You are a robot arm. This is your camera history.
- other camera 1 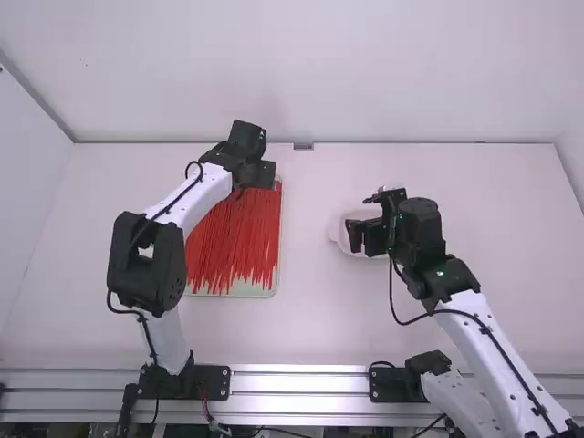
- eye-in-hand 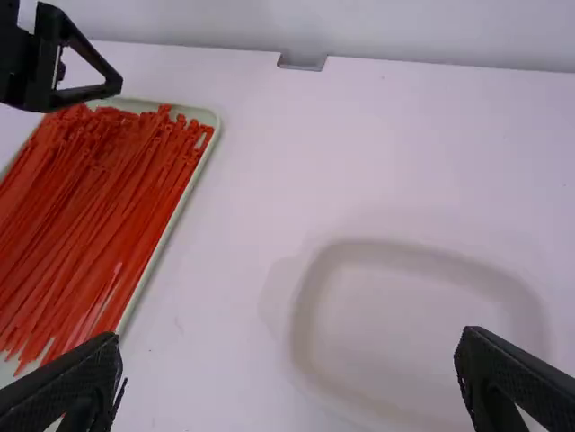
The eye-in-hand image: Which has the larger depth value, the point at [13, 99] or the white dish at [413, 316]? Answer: white dish at [413, 316]
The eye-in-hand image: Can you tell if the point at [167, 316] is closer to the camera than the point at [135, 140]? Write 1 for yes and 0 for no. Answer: 1
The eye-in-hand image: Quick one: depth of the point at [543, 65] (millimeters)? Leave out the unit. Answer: 416
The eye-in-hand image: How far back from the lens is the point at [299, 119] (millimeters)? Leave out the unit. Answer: 427
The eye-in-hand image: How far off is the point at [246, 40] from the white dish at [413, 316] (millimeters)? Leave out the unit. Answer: 438
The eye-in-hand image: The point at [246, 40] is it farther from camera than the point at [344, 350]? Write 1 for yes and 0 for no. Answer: 1
